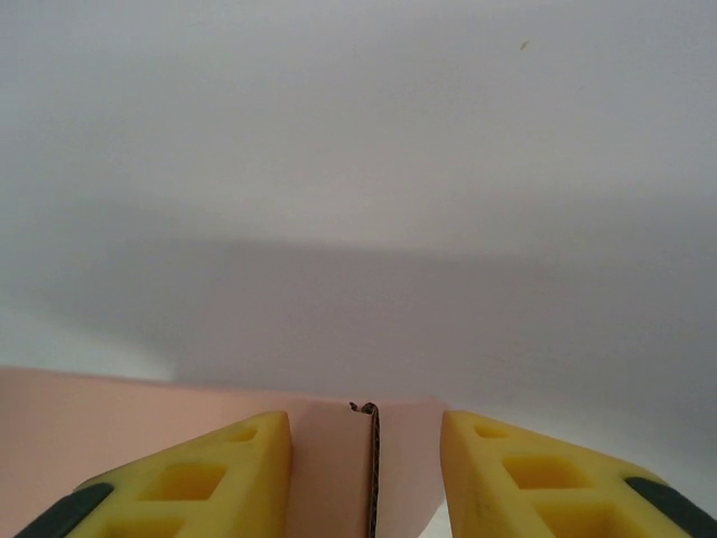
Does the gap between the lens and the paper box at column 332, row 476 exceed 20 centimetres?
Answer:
no
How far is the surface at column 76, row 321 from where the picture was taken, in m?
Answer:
0.276 metres
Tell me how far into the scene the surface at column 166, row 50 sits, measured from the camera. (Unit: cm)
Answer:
32.0 centimetres
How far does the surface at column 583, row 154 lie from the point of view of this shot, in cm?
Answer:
18.9 centimetres
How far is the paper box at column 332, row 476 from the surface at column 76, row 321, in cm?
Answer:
25.6 centimetres
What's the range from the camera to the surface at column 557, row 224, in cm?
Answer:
18.5 centimetres
